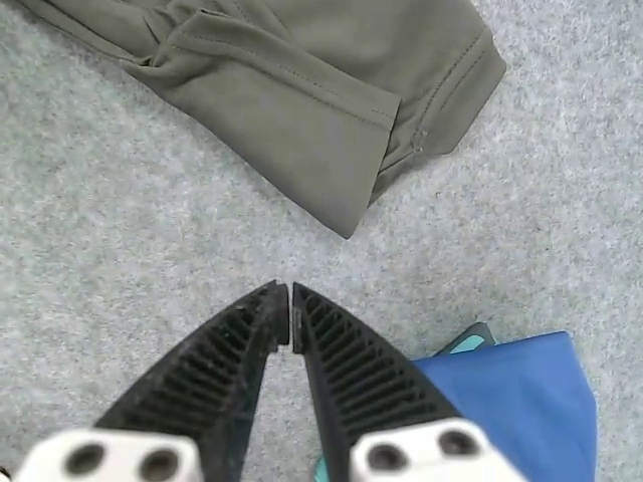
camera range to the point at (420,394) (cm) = 9
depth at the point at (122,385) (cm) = 26
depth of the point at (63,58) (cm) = 21
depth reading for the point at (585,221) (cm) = 30
